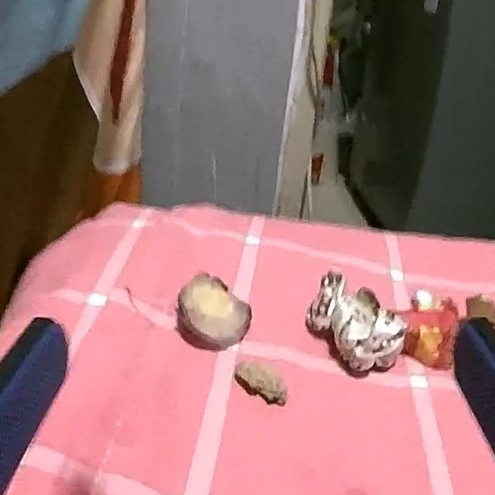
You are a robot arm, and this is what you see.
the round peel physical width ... 1.6 inches
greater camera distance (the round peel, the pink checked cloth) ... the round peel
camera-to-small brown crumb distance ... 8.5 inches
